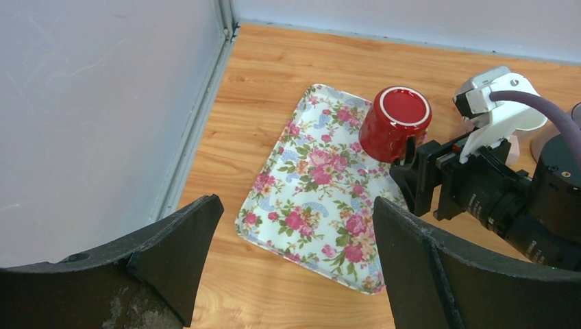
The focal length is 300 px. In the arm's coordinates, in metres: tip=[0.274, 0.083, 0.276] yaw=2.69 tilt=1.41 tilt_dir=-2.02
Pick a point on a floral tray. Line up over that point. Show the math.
Floral tray: at (303, 218)
Spot straight below the gripper: (292, 283)
Offset right in the image ~ 0.015 m
Offset up in the image ~ 0.086 m
Image right, in the arm's axes = (cos(yaw), sin(yaw)) = (cos(2.69), sin(2.69)) = (-0.900, 0.436)
Image up, in the arm's axes = (-sin(yaw), cos(yaw)) = (-0.436, -0.900)
Move = offset right * image right + offset up * image up = 0.015 * (-0.900, 0.436) + 0.086 * (-0.436, -0.900) = (-0.051, -0.071) m
New position = tip + move = (0.274, 0.083) + (-0.051, -0.071) = (0.223, 0.012) m
Length of the move = sqrt((-0.051)**2 + (-0.071)**2) = 0.087 m
Lined up before the move (within 0.02 m)? 0.087 >= 0.02, so no
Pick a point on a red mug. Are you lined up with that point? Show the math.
Red mug: at (398, 119)
Spot straight below the gripper: (292, 283)
Offset right in the image ~ 0.140 m
Offset up in the image ~ 0.196 m
Image right, in the arm's axes = (cos(yaw), sin(yaw)) = (cos(2.69), sin(2.69)) = (-0.900, 0.436)
Image up, in the arm's axes = (-sin(yaw), cos(yaw)) = (-0.436, -0.900)
Move = offset right * image right + offset up * image up = 0.140 * (-0.900, 0.436) + 0.196 * (-0.436, -0.900) = (-0.211, -0.115) m
New position = tip + move = (0.274, 0.083) + (-0.211, -0.115) = (0.063, -0.032) m
Length of the move = sqrt((-0.211)**2 + (-0.115)**2) = 0.240 m
Lined up (within 0.02 m)? 0.240 >= 0.02, so no
